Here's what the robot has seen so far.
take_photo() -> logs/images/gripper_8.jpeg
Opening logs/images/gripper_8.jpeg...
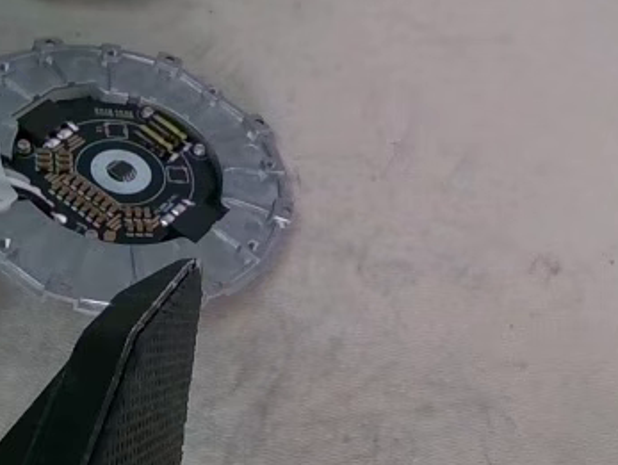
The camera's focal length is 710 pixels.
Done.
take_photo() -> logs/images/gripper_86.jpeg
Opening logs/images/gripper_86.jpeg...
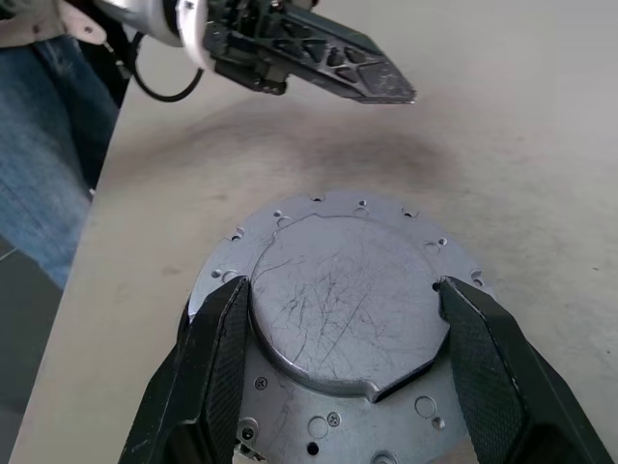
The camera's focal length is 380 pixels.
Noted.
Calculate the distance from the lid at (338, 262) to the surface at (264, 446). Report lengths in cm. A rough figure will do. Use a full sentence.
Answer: The surface at (264, 446) lies at a distance from the lid at (338, 262) of about 5 cm.
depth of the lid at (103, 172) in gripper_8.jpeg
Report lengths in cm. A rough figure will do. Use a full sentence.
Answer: In camera coordinates, the lid at (103, 172) in gripper_8.jpeg has a depth of 18 cm.
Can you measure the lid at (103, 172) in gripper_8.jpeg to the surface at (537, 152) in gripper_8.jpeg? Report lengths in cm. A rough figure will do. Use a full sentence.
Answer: The straight-line distance between the lid at (103, 172) in gripper_8.jpeg and the surface at (537, 152) in gripper_8.jpeg is 13 cm.
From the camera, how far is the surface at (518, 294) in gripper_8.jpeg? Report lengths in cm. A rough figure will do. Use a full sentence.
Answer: The image puts the surface at (518, 294) in gripper_8.jpeg at a depth of 19 cm.
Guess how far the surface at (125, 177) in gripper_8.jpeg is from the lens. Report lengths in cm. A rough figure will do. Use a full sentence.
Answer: Along the camera's viewing axis, the surface at (125, 177) in gripper_8.jpeg is 18 cm out.
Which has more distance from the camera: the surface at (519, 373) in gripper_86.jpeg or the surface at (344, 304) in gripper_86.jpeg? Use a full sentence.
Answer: Depth comparison of the surface at (344, 304) in gripper_86.jpeg and the surface at (519, 373) in gripper_86.jpeg: the farther is the surface at (344, 304) in gripper_86.jpeg.
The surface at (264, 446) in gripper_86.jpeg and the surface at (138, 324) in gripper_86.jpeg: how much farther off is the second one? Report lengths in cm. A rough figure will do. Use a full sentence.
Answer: Compared with the surface at (264, 446) in gripper_86.jpeg, the surface at (138, 324) in gripper_86.jpeg is farther from the lens by 7 cm.
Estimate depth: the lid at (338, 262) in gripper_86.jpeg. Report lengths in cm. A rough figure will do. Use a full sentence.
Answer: Looking through the camera, the lid at (338, 262) in gripper_86.jpeg is about 11 cm away.
